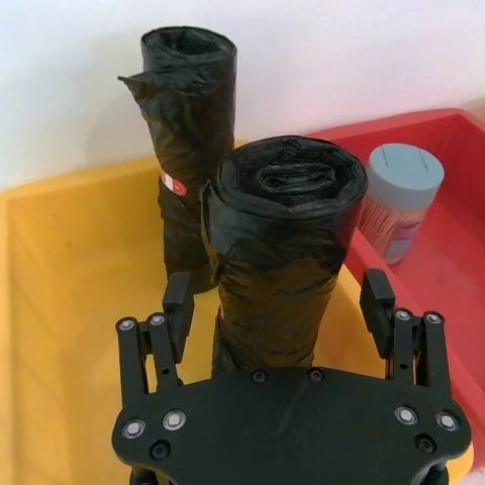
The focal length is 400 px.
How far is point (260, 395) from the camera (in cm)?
11.0
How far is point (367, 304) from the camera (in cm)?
16.7
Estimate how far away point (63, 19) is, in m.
0.203
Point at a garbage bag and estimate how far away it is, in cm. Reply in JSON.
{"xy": [291, 208], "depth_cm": 11.5}
